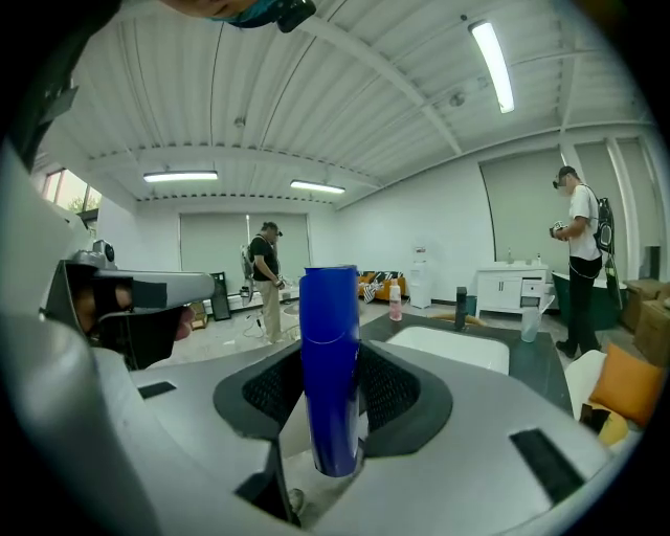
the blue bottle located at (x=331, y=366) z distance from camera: 0.08 m.
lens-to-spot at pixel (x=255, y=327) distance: 2.45 m.
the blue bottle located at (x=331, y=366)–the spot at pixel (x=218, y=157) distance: 2.64 m.
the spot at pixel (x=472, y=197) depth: 2.00 m.
